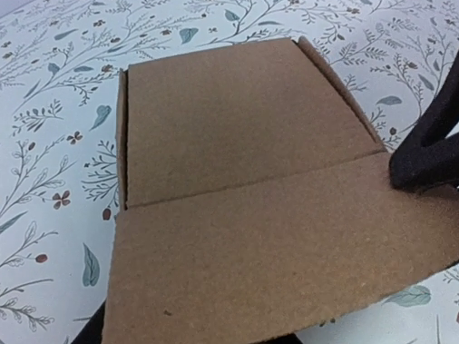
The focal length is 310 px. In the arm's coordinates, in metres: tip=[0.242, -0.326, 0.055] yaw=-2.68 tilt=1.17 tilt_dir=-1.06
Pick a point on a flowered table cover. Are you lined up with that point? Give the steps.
Flowered table cover: pixel (8, 187)
Where the gripper would land, going straight down: (187, 301)
Gap right in the image ≈ -0.139 m
Gap up in the image ≈ 0.085 m
Image right, in the arm's axes = (cos(yaw), sin(yaw)) = (cos(-2.68), sin(-2.68)) = (-0.895, -0.445)
Image up, in the arm's axes = (-sin(yaw), cos(yaw)) = (0.445, -0.895)
Move = gap right * image right + gap up * image up = -0.139 * (-0.895, -0.445) + 0.085 * (0.445, -0.895) = (0.162, -0.014) m
Target = tip + move = (0.242, -0.326) + (0.162, -0.014) = (0.404, -0.340) m
Distance to move = sqrt(0.162^2 + (-0.014)^2) = 0.163 m
Lined up (within 0.02 m)? 0.163 >= 0.02, so no
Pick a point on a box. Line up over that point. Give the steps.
Box: pixel (264, 227)
Where the gripper would land, going straight down: (187, 301)
Gap right in the image ≈ 0.024 m
Gap up in the image ≈ 0.015 m
Image right, in the arm's axes = (cos(yaw), sin(yaw)) = (cos(-2.68), sin(-2.68)) = (-0.895, -0.445)
Image up, in the arm's axes = (-sin(yaw), cos(yaw)) = (0.445, -0.895)
Move = gap right * image right + gap up * image up = 0.024 * (-0.895, -0.445) + 0.015 * (0.445, -0.895) = (-0.015, -0.024) m
Target = tip + move = (0.242, -0.326) + (-0.015, -0.024) = (0.227, -0.350) m
Distance to move = sqrt((-0.015)^2 + (-0.024)^2) = 0.028 m
Lined up to begin with (within 0.02 m)? 0.028 >= 0.02, so no
